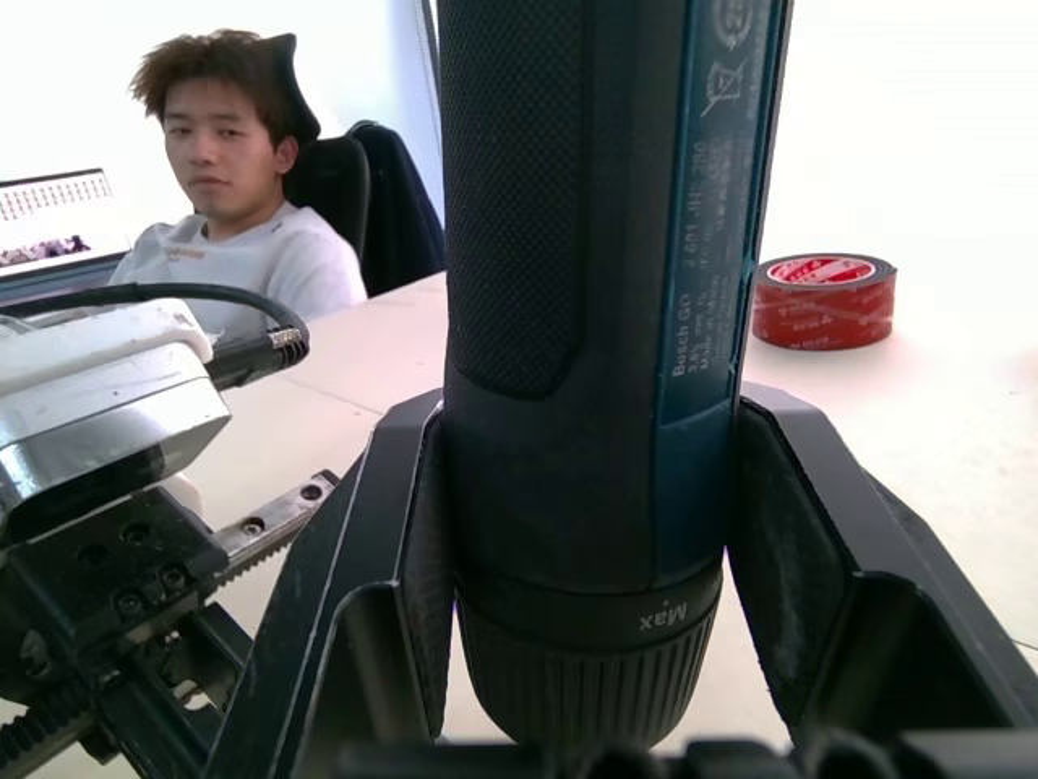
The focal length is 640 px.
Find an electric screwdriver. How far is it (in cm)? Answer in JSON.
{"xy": [610, 122], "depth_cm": 5.8}
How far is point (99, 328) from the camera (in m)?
0.126
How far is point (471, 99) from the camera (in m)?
0.064
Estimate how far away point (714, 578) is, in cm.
8.2
